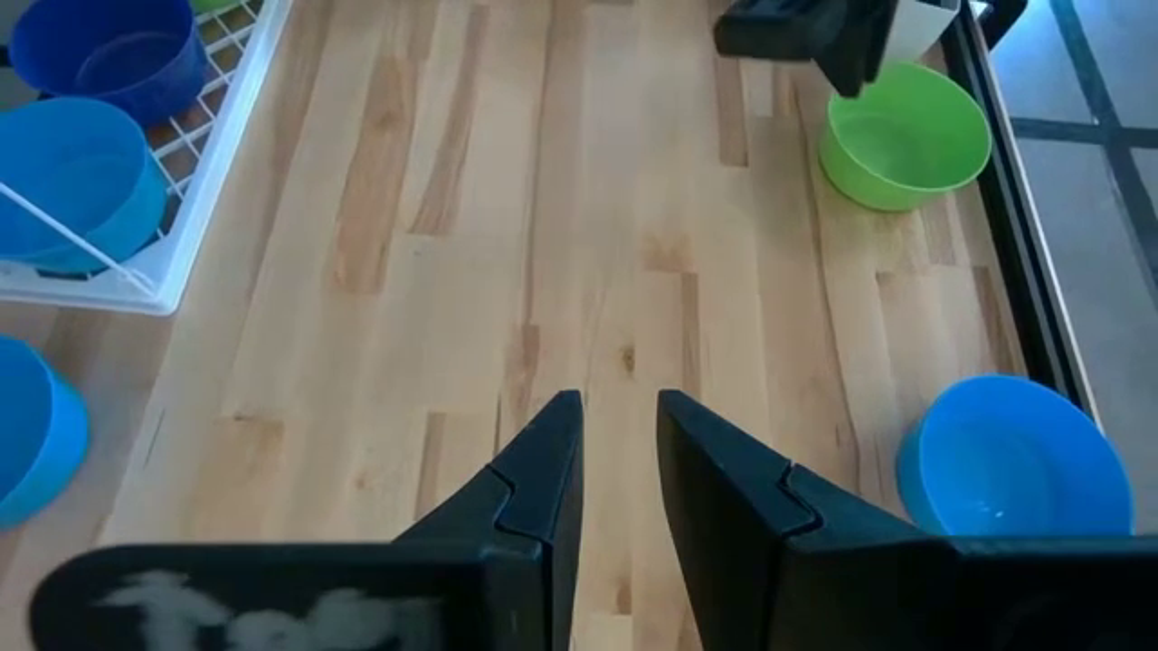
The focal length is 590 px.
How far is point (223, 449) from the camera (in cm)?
35.9
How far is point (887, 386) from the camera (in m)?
0.394
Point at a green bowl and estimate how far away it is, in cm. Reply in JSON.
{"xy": [907, 143], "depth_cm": 46.8}
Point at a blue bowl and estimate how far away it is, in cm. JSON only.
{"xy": [1010, 471], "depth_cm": 37.1}
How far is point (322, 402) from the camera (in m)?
0.374
